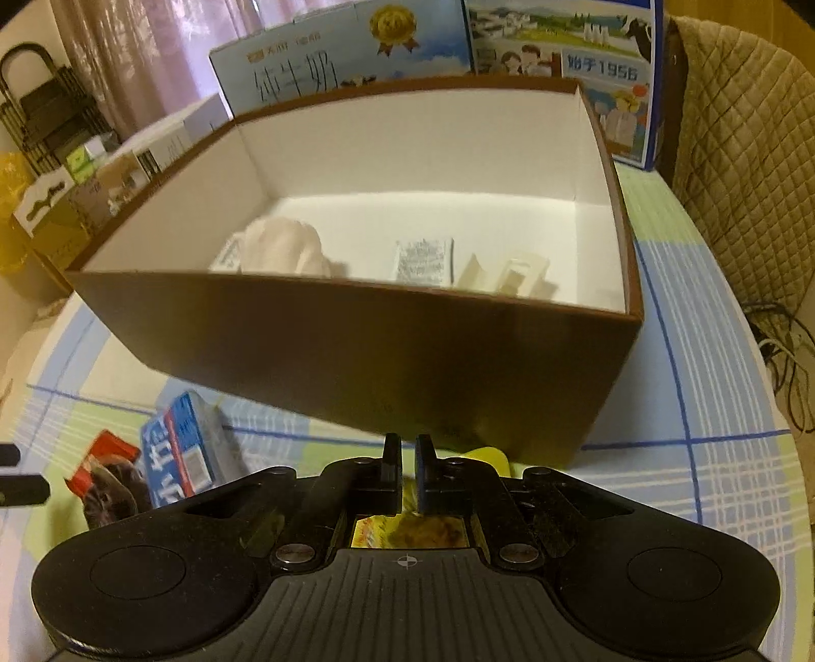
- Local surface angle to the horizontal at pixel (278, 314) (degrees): 89
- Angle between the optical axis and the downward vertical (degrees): 41
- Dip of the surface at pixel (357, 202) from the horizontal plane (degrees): 3
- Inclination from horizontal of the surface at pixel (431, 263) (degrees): 7
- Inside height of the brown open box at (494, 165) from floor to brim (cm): 11.6
